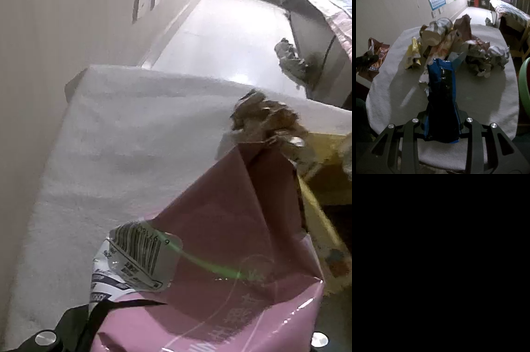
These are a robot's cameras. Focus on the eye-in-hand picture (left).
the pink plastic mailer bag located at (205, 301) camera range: 7.7 centimeters.
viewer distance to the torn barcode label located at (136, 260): 9.0 centimeters.
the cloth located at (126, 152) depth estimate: 27.2 centimeters.
